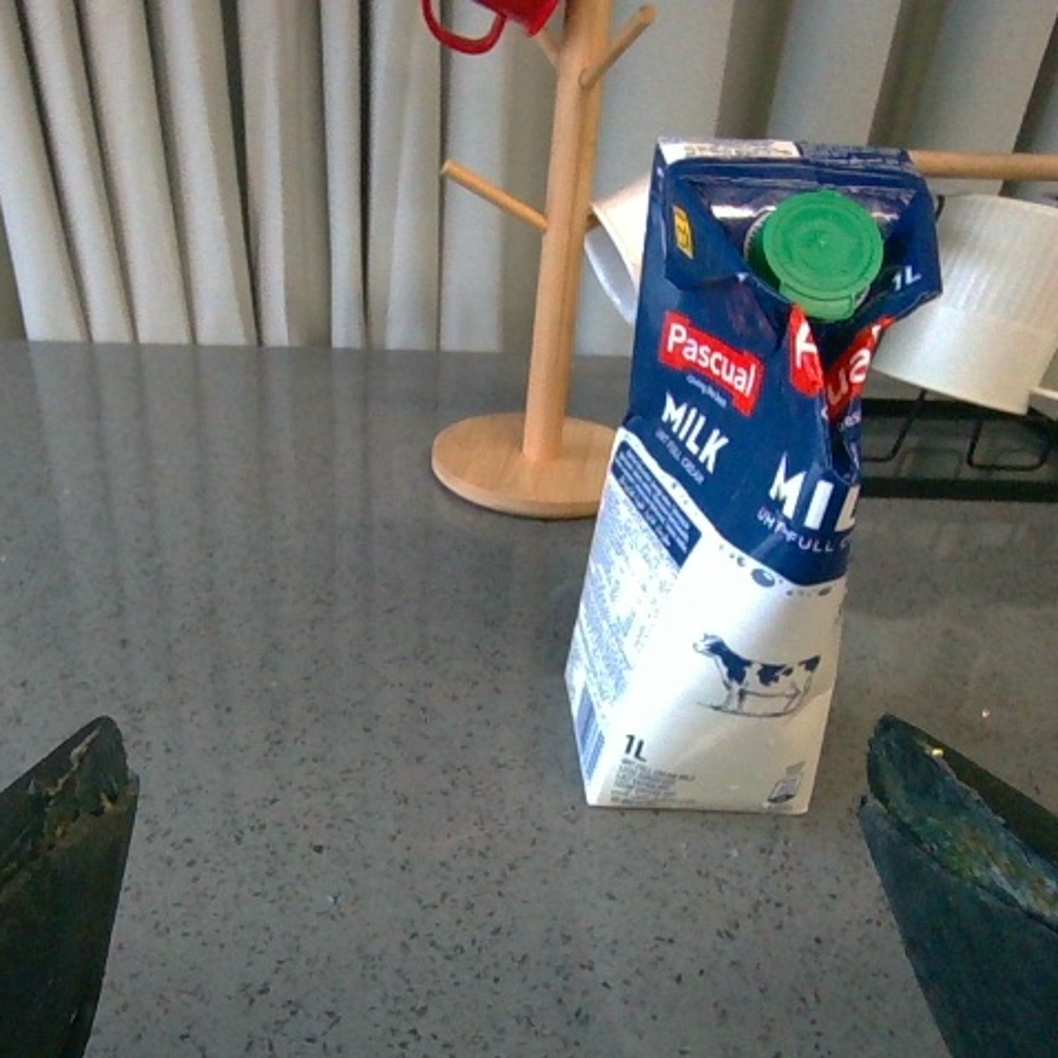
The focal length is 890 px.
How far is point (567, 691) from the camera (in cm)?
35.0
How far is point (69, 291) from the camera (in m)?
0.715
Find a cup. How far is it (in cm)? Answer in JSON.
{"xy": [1014, 260], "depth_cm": 43.3}
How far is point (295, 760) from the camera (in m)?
0.312
